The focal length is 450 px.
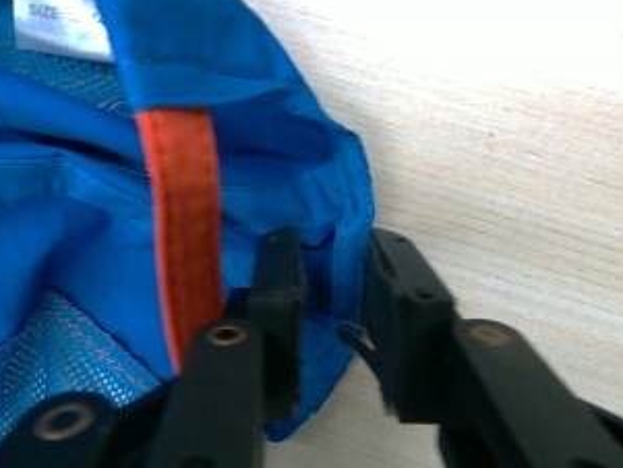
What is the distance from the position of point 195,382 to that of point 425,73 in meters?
0.081

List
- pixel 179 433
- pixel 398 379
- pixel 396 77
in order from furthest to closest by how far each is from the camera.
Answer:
pixel 396 77 > pixel 398 379 > pixel 179 433

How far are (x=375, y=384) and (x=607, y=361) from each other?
2.20 inches

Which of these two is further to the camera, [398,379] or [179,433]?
[398,379]

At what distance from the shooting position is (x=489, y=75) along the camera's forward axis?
0.102m

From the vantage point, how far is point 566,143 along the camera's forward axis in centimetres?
10.4

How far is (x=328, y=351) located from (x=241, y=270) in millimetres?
25

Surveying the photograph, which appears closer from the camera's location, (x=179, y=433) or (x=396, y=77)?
(x=179, y=433)

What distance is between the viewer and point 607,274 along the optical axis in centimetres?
10.8

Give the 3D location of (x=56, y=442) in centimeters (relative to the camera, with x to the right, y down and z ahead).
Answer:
(-3.1, 2.5, 5.2)

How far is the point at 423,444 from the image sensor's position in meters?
0.117

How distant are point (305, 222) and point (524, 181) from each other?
0.172 ft

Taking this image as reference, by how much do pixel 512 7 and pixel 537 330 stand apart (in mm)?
74

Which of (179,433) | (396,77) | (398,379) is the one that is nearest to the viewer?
(179,433)

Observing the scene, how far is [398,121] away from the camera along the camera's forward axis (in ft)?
0.341

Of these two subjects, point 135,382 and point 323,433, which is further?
point 323,433

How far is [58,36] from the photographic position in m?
0.083

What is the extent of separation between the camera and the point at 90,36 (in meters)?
0.087

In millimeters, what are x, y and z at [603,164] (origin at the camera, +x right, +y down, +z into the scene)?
(66, -16, 104)

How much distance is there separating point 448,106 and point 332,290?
0.049m

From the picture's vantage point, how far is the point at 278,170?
0.090 meters

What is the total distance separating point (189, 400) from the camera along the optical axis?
5.7 centimetres

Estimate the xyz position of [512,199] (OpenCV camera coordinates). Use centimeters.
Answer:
(4.6, -0.8, 10.6)
